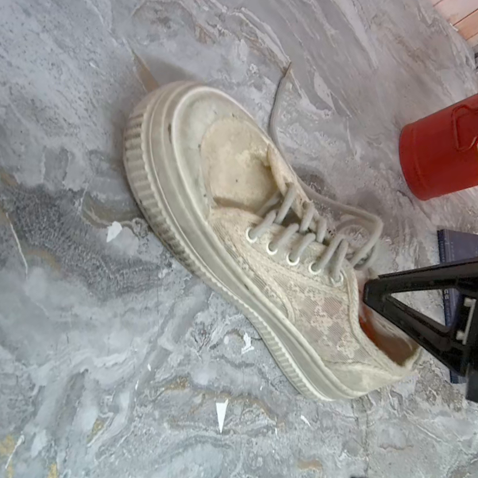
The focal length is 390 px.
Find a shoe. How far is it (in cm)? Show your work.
Position in the image: (227, 204)
Edge pixels: (147, 96), (405, 377)
Span in pixels = √((405 - 147)² + (377 - 96)²) = 381 px
Physical span ≈ 23.1 cm
Depth = focal length × physical span / span in pixels = 390 × 23.1 / 381 = 23.6 cm
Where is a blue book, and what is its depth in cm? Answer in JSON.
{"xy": [460, 245], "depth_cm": 50.2}
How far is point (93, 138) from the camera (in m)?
0.224
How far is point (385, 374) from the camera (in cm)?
26.2
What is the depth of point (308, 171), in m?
0.343
